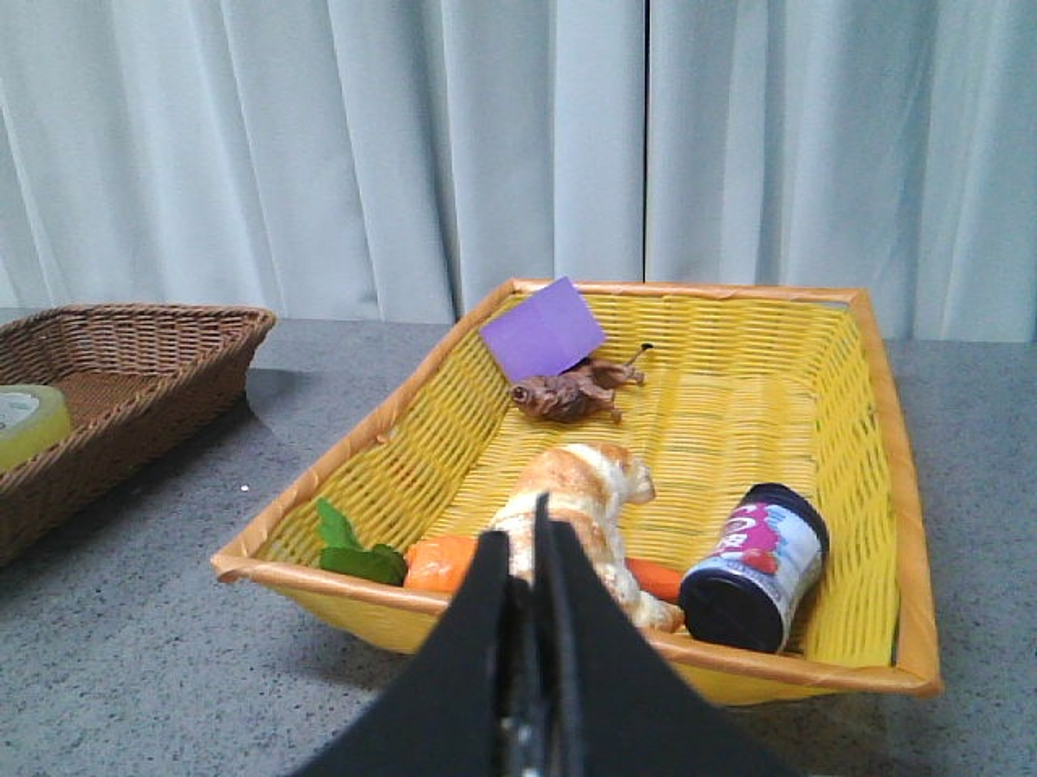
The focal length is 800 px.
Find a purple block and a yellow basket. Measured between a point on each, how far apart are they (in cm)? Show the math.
Purple block: at (548, 331), depth: about 57.3 cm
Yellow basket: at (768, 387), depth: about 59.2 cm
Offset across the image: about 16.9 cm
Depth offset = 59.2 - 57.3 = 1.9 cm
Straight-line distance = sqrt(offset across the image^2 + depth offset^2) = sqrt(16.9^2 + 1.9^2) = 17.0 cm
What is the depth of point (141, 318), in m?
0.70
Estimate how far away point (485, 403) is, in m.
0.57
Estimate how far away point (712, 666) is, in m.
0.29
